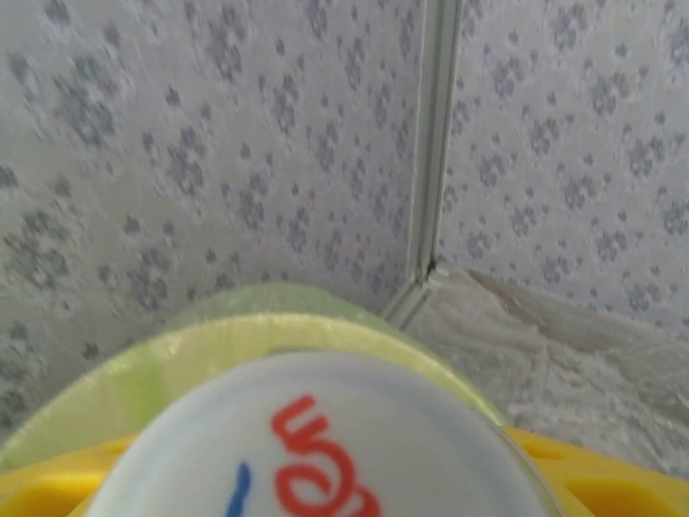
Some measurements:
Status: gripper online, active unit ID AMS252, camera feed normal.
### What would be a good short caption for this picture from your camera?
White object before floral-patterned walls

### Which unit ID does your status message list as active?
AMS252

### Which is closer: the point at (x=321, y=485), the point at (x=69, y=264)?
The point at (x=321, y=485).

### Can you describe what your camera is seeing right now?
A rounded white object with red and blue markings is close to the camera at the bottom, with yellow parts on either side that look like my gripper. Behind it is a pale yellow-green rounded object, near a corner where the walls have a grey floral pattern. Wrinkled, clear plastic-like sheeting covers the surface on the right.

